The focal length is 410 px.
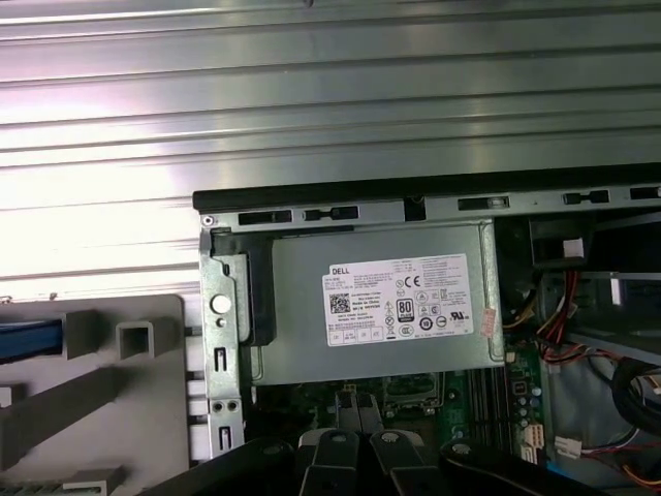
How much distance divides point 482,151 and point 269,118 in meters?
0.203

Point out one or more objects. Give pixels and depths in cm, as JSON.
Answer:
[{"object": "grey fixture", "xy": [104, 393], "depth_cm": 34.6}, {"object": "disk", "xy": [26, 339], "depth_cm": 28.9}, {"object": "motherboard", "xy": [413, 397], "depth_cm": 34.8}]

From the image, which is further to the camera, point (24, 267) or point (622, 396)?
point (24, 267)

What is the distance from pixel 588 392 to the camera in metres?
0.370

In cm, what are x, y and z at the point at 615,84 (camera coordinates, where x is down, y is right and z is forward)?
(-16.3, 27.5, 39.0)

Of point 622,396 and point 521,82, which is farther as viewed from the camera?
point 521,82

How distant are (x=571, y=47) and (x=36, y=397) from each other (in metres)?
0.536

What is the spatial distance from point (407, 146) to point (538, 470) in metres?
0.328

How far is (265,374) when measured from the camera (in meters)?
0.212

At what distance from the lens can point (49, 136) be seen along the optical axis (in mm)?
376

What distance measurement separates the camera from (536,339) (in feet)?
1.071

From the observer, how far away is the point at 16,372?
0.357 m

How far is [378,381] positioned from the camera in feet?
1.141

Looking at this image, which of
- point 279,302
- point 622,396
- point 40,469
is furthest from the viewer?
point 40,469

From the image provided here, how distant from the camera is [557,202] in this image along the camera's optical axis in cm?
21.0

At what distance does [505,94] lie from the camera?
387mm

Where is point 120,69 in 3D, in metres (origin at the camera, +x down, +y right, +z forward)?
(-0.173, -0.197, 0.380)

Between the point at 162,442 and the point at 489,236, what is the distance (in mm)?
326
